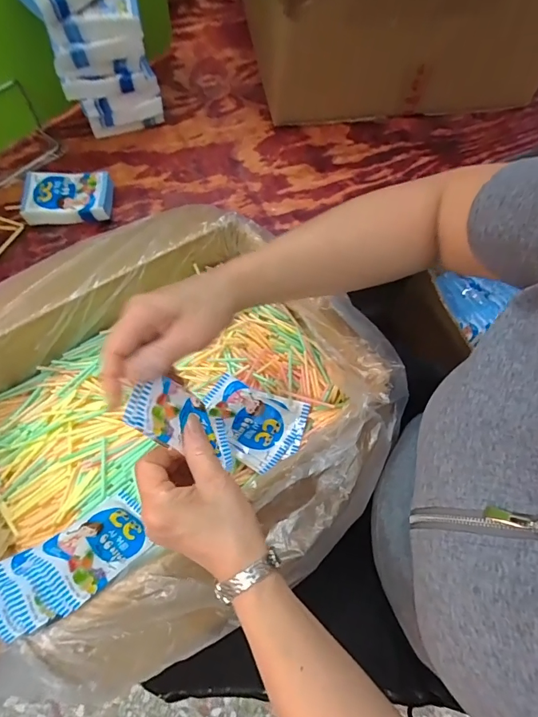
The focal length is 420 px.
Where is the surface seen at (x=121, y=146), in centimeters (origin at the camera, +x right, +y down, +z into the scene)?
(-22.1, -31.6, 64.6)

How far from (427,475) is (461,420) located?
0.141 ft

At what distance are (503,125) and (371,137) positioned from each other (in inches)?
8.47

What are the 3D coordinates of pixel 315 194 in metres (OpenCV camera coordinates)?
(0.067, -0.235, 0.618)

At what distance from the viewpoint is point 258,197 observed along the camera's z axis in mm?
613

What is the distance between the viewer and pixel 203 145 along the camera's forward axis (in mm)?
660

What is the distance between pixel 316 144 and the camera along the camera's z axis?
2.202ft

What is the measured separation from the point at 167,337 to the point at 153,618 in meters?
0.227

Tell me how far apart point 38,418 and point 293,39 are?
23.16 inches

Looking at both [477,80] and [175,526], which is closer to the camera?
[175,526]

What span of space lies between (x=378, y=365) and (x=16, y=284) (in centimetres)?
40.7

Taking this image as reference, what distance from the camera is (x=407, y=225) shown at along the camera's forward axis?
0.359 metres

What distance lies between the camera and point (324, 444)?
1.231ft

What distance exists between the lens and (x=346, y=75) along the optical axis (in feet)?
2.141

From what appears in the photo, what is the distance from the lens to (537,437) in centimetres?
21.8

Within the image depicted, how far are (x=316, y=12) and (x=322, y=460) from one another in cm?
53.0

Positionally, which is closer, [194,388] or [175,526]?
[175,526]

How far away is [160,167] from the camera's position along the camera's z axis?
638mm

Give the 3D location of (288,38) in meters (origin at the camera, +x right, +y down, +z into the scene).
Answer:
(0.026, -0.433, 0.592)

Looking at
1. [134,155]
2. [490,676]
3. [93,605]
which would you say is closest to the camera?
[490,676]

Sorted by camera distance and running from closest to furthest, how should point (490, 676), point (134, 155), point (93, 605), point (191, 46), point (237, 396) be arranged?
point (490, 676) < point (93, 605) < point (237, 396) < point (134, 155) < point (191, 46)

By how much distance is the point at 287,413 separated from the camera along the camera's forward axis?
461 mm

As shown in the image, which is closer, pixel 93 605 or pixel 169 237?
pixel 93 605
